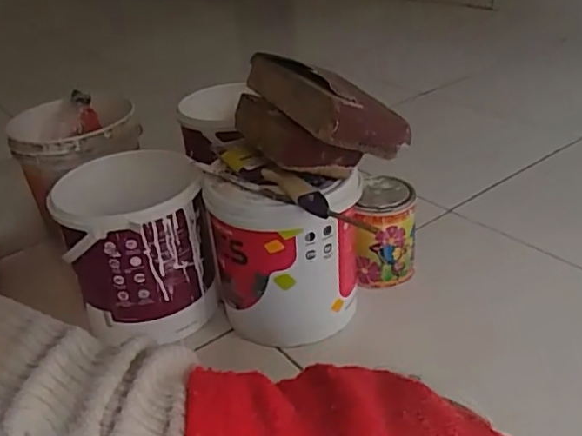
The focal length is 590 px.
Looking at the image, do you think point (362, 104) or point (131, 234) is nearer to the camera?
point (362, 104)

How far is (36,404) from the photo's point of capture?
211mm

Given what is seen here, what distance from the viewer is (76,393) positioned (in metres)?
0.213

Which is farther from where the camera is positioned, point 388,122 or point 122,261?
point 122,261

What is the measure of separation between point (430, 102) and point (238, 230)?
925 millimetres

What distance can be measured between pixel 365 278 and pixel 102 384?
23.88 inches

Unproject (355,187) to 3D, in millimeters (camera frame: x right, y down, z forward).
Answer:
(73, -35, 666)

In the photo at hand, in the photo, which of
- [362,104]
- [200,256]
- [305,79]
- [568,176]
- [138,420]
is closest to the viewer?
[138,420]

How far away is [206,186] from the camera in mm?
674

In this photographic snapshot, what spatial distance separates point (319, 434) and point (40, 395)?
0.102 meters

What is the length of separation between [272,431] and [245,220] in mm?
431

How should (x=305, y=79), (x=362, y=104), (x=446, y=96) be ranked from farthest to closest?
(x=446, y=96)
(x=305, y=79)
(x=362, y=104)

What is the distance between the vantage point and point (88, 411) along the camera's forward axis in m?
0.204

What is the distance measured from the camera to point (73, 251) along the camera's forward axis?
0.662 m

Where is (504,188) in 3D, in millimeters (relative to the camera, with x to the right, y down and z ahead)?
(371, -51, 1027)

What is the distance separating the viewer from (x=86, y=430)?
202 millimetres

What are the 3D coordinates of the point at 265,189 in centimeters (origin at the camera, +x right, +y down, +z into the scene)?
(-2.8, -3.1, 63.8)

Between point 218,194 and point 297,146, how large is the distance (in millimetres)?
107

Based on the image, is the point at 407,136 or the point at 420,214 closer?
the point at 407,136

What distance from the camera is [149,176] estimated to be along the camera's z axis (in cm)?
71.6

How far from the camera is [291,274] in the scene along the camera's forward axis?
2.155 ft

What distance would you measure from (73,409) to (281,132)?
0.431m

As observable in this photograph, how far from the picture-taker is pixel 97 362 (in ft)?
0.726
